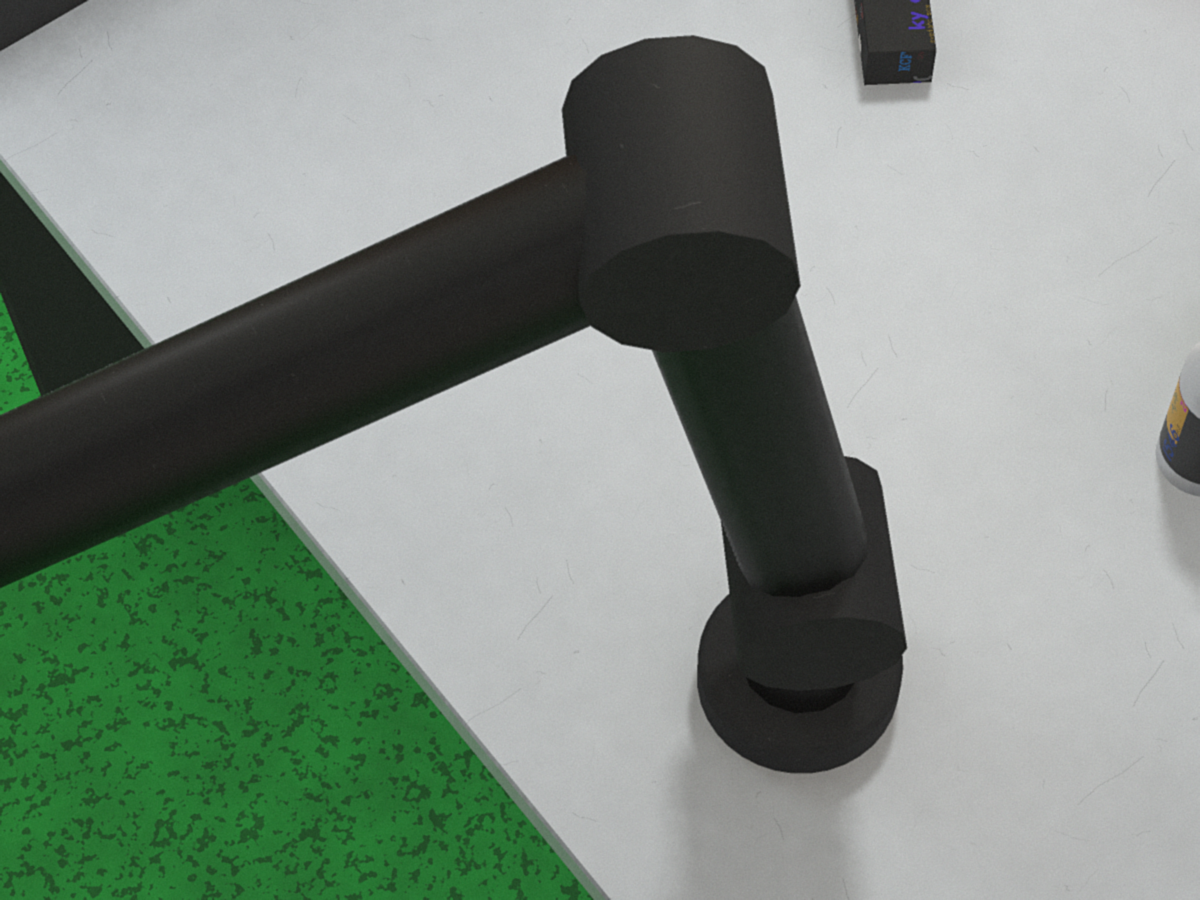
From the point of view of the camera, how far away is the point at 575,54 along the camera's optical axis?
6.031ft

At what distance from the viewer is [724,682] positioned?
1.562 meters

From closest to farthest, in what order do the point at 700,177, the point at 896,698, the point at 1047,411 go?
the point at 700,177
the point at 896,698
the point at 1047,411

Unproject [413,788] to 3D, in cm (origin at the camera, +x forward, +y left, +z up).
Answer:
(221.4, 15.8, -28.6)

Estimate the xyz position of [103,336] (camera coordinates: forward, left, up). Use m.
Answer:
(2.183, 0.414, 0.095)

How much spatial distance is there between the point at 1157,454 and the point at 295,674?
2.895ft

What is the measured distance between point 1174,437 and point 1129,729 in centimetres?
18.6

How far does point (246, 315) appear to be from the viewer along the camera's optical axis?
1151mm

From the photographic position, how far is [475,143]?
1.802 m

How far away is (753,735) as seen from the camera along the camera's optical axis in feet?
5.071

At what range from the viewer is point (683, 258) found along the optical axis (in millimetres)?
1089

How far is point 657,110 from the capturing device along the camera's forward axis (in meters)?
1.104

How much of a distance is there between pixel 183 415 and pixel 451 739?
112.4 cm

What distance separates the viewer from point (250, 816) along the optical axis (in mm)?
2204

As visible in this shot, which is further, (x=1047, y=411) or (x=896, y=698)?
(x=1047, y=411)

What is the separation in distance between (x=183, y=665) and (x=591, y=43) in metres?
0.731

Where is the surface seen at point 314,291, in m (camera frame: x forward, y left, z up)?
(1.141, 0.124, 0.069)

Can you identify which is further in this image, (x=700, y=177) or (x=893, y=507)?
(x=893, y=507)

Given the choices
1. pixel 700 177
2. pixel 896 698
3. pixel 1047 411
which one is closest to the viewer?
pixel 700 177

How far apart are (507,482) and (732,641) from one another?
193 mm

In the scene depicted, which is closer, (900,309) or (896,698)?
(896,698)

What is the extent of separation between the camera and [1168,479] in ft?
5.456

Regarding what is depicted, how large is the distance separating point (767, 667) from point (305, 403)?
0.409 metres
